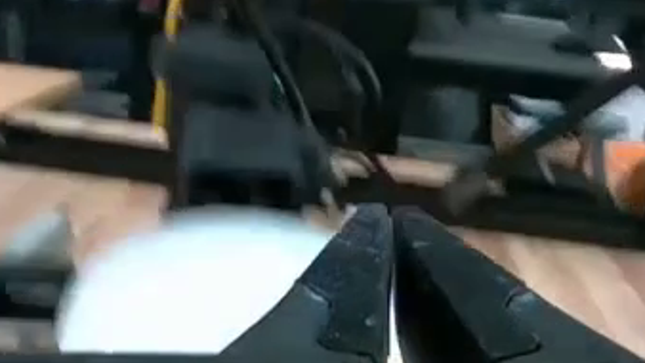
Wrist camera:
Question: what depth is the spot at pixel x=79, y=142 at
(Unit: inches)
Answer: 26.6 in

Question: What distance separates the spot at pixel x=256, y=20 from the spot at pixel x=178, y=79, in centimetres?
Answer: 9.2 cm

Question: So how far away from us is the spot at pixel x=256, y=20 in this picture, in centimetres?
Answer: 35.6 cm

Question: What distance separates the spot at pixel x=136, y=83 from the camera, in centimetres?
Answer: 216.2 cm

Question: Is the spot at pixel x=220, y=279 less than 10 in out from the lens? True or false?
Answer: true

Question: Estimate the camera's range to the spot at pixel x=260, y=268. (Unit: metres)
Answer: 0.164 m

